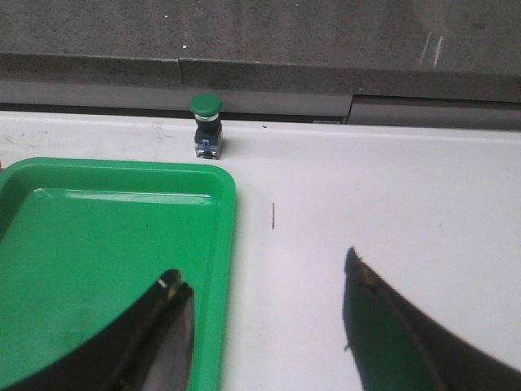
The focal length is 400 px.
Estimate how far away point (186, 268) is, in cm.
40.3
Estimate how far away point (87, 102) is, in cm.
56.0
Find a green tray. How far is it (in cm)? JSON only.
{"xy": [93, 228], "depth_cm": 43.2}
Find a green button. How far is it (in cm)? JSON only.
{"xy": [205, 105], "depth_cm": 46.7}
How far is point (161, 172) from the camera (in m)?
0.45
